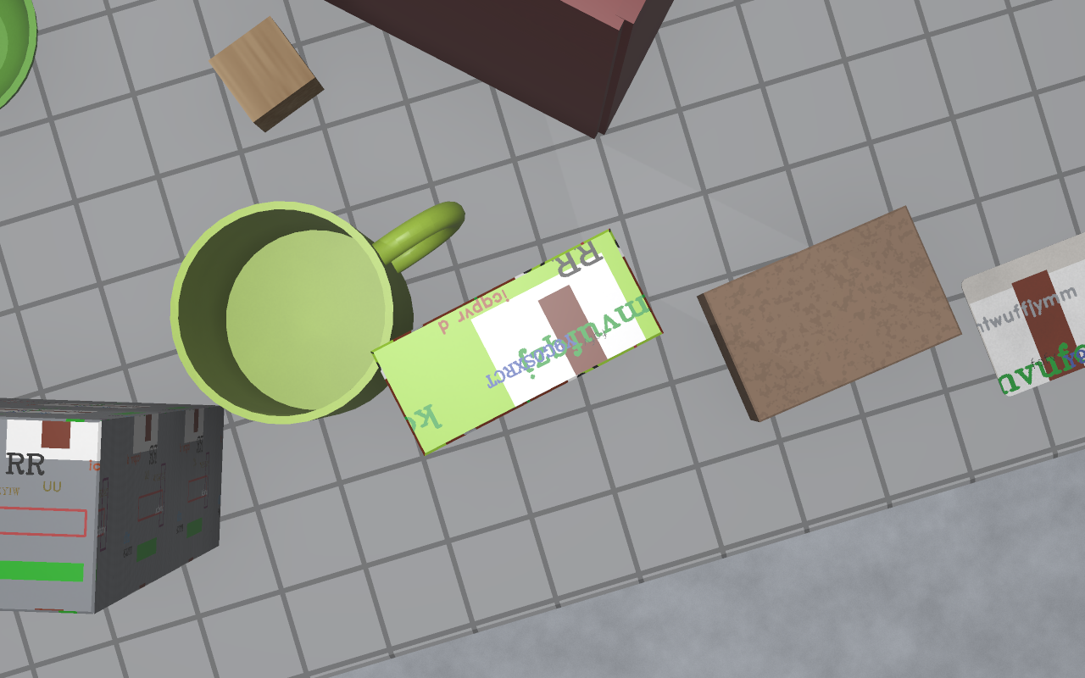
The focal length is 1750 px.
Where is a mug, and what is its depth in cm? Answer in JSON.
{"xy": [297, 308], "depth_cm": 74.8}
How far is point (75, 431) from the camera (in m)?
0.541
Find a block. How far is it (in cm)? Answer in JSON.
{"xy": [266, 75], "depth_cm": 72.2}
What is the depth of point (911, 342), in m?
0.717
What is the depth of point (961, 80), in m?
0.753
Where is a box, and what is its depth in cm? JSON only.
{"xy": [517, 341], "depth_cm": 55.9}
